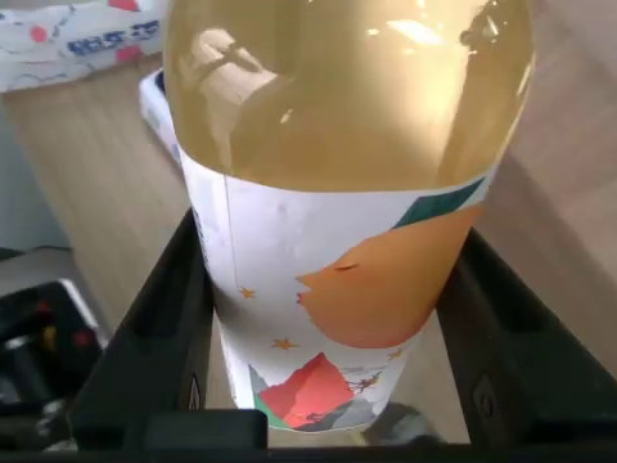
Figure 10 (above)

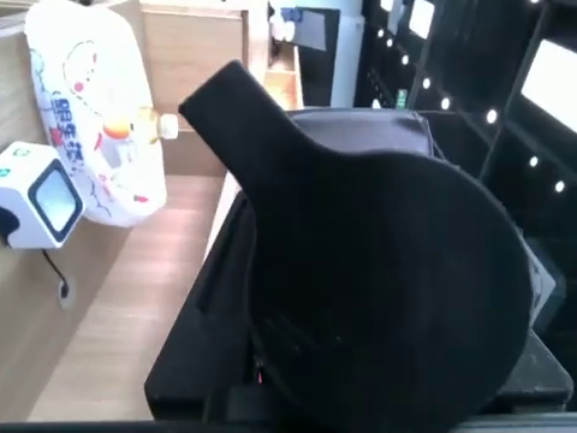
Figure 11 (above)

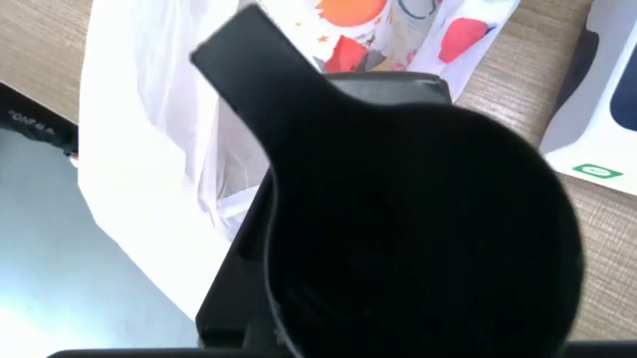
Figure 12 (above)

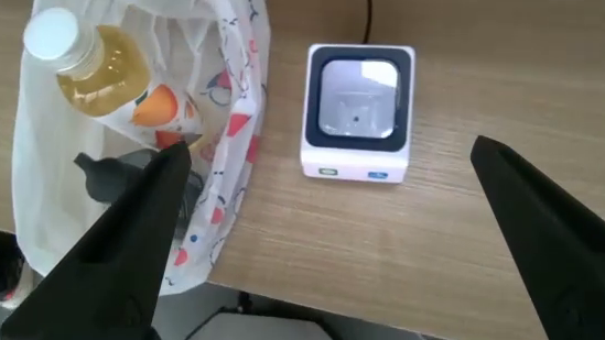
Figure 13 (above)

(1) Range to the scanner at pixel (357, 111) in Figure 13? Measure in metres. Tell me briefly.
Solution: 0.29m, roughly.
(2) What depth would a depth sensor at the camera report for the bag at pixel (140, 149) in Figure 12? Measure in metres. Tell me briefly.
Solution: I'd say 0.17m.
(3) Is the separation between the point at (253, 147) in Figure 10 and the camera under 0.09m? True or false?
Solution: True.
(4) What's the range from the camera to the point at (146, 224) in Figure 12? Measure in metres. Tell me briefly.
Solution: That's 0.17m.
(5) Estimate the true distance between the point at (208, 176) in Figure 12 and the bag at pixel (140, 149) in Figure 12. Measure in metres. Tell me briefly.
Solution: ~0.05m
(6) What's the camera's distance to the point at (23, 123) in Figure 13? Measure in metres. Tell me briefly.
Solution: Its depth is about 0.29m.
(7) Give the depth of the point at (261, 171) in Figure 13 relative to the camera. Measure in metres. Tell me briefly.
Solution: The point at (261, 171) in Figure 13 sits about 0.35m away.
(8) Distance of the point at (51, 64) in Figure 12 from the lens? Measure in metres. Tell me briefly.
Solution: Its depth is about 0.29m.
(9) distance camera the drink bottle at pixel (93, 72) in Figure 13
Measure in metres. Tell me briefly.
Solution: Approximately 0.24m.
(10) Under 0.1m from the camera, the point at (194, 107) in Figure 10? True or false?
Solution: True.
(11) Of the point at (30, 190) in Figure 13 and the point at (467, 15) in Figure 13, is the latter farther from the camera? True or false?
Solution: True.
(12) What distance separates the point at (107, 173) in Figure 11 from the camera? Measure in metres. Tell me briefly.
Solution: Its depth is about 0.62m.
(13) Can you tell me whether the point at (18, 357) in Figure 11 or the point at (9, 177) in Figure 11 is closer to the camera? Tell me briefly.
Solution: The point at (9, 177) in Figure 11 is closest.
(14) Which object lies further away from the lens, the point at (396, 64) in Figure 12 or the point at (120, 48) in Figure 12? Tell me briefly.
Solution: The point at (396, 64) in Figure 12, I'd say.
